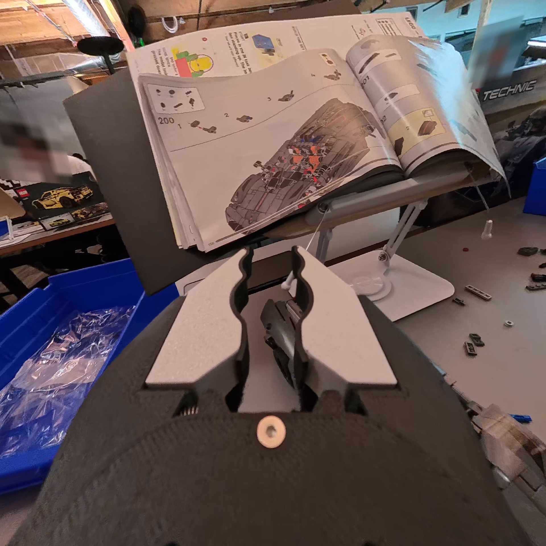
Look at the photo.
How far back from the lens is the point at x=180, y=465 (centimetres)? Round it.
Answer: 4 cm, roughly.
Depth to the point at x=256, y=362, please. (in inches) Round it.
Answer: 12 in or so.
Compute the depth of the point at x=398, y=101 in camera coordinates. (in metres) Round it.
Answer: Depth: 0.25 m.
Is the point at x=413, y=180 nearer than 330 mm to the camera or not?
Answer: Yes
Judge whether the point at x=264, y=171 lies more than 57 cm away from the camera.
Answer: No
